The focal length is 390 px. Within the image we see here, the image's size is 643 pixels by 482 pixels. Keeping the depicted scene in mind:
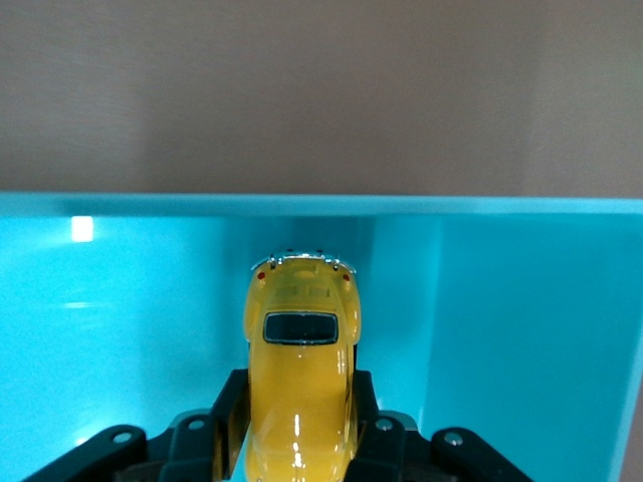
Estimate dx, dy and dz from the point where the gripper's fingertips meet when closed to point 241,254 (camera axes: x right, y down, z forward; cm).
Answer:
(-2.9, -5.8, 1.9)

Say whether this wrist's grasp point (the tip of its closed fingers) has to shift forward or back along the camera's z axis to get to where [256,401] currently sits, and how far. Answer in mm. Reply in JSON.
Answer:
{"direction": "back", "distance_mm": 29}

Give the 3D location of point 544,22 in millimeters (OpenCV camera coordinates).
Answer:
(116, -118, 204)

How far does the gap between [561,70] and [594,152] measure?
0.05 metres

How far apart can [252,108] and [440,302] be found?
5.48 inches

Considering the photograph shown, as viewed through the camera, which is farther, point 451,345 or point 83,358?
point 451,345

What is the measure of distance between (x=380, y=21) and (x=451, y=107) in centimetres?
5.5

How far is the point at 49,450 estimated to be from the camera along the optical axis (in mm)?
175

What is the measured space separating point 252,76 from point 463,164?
4.57 inches

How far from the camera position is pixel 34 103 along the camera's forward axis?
0.488ft

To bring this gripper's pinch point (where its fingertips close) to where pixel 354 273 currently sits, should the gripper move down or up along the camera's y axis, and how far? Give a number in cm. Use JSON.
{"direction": "up", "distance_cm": 4.8}

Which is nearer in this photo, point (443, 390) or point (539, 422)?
point (539, 422)

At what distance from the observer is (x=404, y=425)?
12.9cm

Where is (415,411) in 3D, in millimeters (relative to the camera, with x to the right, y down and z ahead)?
(53, 97, 226)

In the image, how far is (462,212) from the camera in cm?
15.4

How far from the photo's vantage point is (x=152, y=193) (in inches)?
5.95

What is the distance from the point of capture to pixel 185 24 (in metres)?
0.16

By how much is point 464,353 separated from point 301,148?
0.13 meters

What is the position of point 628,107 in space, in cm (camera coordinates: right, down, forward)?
(18.1, -8.2, 23.1)

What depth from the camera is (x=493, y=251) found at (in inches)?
7.34

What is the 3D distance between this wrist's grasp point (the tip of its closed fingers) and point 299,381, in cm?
3.4

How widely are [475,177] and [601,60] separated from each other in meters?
0.10

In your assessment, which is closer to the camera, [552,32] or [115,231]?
[115,231]

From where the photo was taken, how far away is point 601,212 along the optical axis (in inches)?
5.61

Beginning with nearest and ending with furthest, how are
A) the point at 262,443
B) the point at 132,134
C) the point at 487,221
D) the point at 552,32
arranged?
the point at 262,443, the point at 132,134, the point at 487,221, the point at 552,32

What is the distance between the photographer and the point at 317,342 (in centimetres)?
13.6

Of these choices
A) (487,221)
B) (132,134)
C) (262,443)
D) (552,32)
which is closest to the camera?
(262,443)
